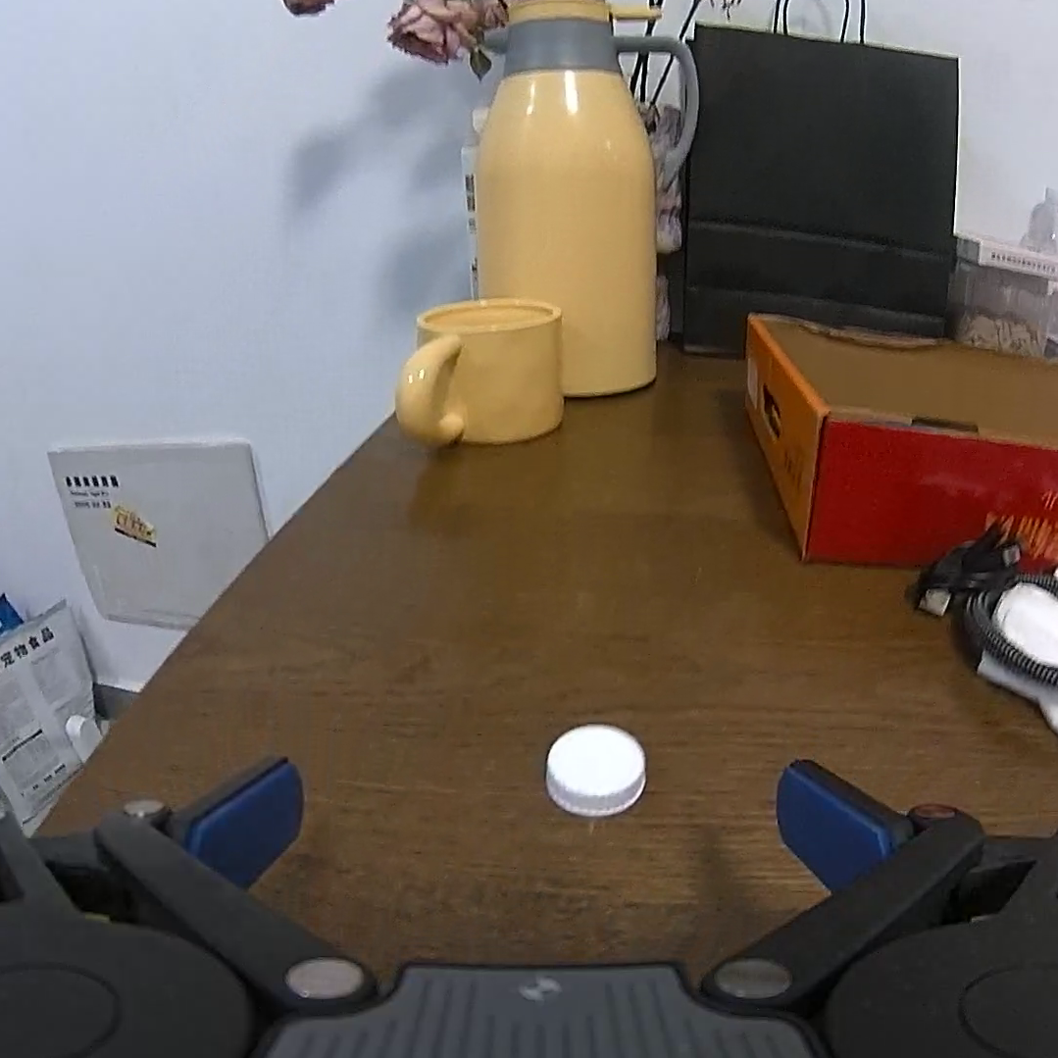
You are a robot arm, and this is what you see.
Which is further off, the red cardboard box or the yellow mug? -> yellow mug
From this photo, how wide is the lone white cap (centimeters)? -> 3.0
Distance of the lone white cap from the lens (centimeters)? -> 21.2
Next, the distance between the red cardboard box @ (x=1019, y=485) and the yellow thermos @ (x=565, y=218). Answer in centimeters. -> 34.7
